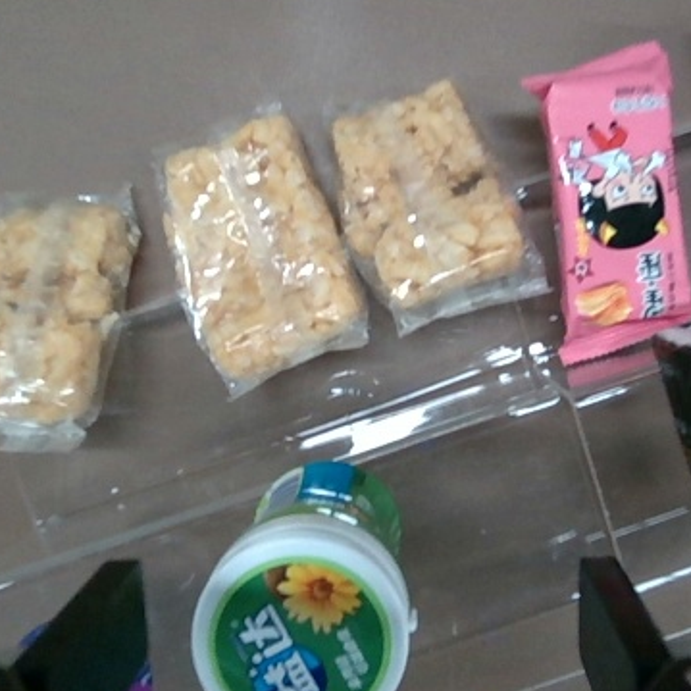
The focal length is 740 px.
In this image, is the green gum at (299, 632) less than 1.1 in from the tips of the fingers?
No.
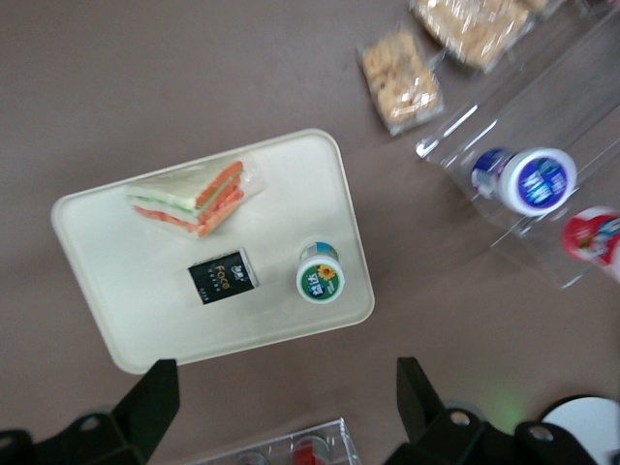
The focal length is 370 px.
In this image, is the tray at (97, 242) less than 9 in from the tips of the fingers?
No.
